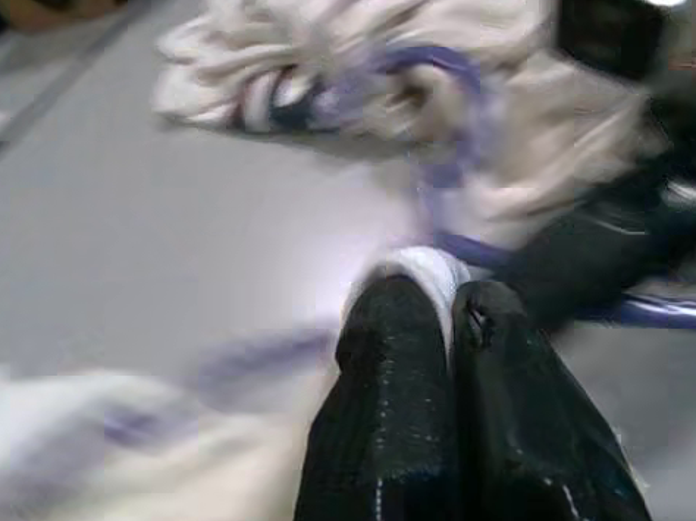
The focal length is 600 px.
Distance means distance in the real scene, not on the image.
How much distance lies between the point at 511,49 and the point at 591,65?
0.17 metres

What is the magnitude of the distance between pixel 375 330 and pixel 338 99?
35.9 centimetres

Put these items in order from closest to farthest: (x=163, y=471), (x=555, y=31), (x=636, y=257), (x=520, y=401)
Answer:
(x=520, y=401) < (x=636, y=257) < (x=555, y=31) < (x=163, y=471)

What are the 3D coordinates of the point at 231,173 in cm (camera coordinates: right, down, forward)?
(-9.2, -6.8, 47.8)

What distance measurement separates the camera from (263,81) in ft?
1.63

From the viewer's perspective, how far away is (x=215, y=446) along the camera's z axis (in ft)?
0.80

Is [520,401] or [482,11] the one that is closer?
[520,401]

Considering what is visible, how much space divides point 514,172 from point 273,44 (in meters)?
0.25

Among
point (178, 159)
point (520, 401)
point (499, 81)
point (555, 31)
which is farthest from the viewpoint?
point (178, 159)

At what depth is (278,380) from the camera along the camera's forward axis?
0.31 m

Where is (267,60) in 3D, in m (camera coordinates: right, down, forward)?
(-0.066, -0.165, 0.497)

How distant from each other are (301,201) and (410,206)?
8.4 cm

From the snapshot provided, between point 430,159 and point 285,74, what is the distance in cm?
15.5

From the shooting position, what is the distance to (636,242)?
0.447ft

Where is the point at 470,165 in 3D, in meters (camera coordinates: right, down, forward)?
(0.075, -0.059, 0.361)

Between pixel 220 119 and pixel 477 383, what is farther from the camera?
pixel 220 119

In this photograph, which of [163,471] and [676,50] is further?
[163,471]

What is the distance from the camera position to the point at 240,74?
0.52m

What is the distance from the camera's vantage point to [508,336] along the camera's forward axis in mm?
73

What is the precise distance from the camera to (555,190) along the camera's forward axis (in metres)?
0.32

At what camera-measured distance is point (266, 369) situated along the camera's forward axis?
0.32m

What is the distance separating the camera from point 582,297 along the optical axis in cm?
13.6

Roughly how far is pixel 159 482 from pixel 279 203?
0.751ft
